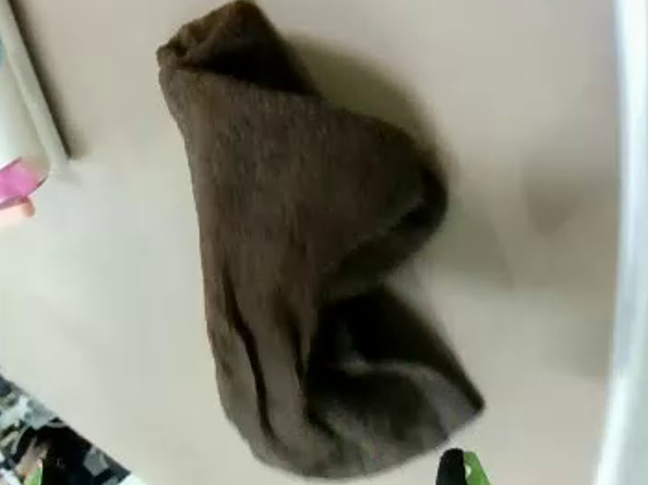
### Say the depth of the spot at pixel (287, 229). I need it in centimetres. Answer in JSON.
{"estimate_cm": 18.1}

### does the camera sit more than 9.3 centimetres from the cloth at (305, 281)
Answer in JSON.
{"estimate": true}

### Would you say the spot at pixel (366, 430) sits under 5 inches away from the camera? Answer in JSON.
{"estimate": false}

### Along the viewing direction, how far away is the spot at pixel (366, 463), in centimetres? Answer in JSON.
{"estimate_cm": 22.1}

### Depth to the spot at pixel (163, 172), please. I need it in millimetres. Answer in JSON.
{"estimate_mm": 274}

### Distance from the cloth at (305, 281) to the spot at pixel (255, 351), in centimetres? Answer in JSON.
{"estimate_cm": 3.2}

